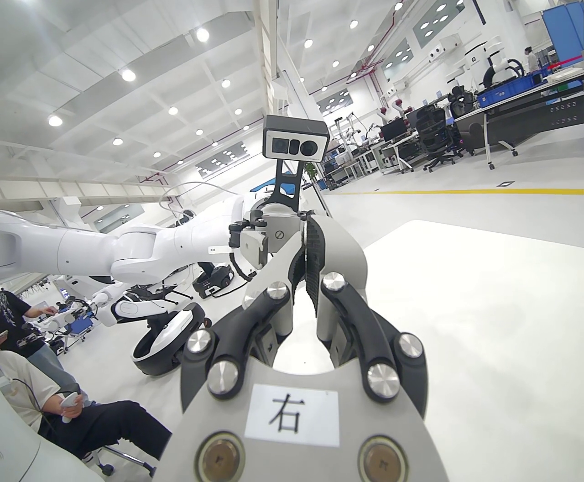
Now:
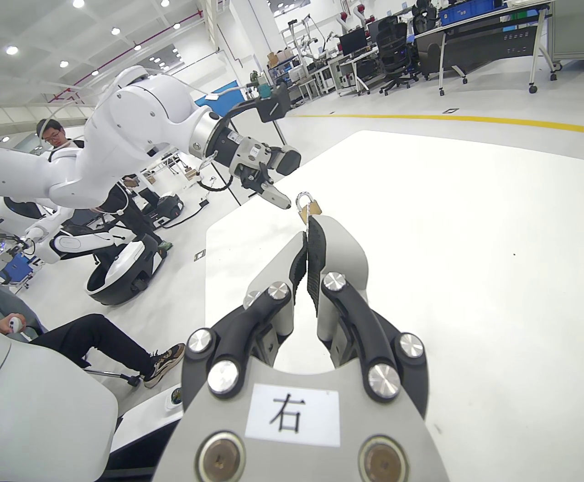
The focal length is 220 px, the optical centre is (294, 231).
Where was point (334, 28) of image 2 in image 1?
[375, 120]
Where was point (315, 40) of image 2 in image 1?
[358, 131]
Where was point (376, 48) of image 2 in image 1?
[416, 133]
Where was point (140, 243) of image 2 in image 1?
[189, 312]
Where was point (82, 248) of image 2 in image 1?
[138, 314]
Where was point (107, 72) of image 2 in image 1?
[189, 162]
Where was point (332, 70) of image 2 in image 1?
[375, 153]
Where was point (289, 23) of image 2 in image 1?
[335, 120]
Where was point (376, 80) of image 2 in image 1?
[418, 159]
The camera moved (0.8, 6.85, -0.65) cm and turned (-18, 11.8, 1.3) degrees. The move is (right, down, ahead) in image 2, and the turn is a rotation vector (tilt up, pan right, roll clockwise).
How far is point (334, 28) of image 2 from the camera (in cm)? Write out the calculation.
In image 1: (375, 120)
Lens distortion: too large to triangulate
Estimated depth ~ 511.5 cm
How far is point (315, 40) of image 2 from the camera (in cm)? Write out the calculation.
In image 1: (358, 131)
Lens distortion: too large to triangulate
Estimated depth ~ 508.4 cm
